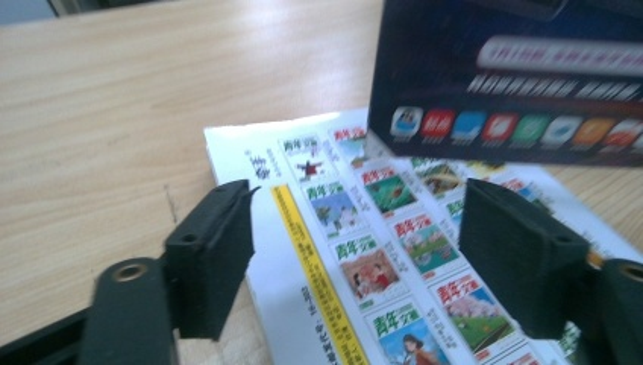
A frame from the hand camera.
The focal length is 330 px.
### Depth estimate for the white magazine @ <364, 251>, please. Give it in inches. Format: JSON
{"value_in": 6.2}

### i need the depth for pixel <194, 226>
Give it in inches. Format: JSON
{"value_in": 3.0}

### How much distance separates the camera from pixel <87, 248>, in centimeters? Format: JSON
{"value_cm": 16.9}

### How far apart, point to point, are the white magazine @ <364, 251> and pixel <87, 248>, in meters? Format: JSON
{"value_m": 0.143}

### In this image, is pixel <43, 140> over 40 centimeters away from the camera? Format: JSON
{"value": false}

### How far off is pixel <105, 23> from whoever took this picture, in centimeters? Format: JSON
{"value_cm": 32.1}

